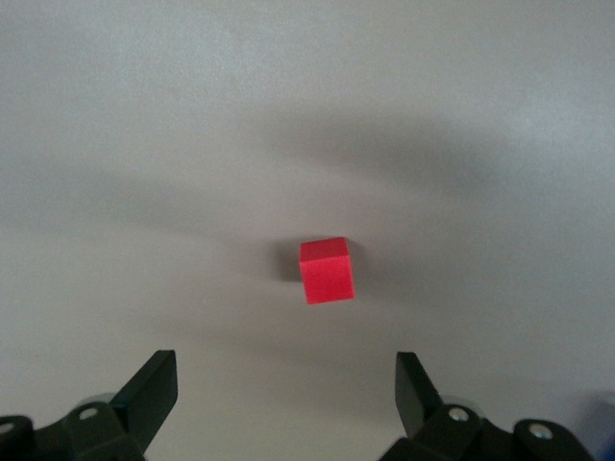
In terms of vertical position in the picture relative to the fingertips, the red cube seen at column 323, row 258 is further up.
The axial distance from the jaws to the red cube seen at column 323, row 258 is 7.7 centimeters.
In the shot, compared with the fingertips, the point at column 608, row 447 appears lower.
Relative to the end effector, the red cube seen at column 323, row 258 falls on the right.
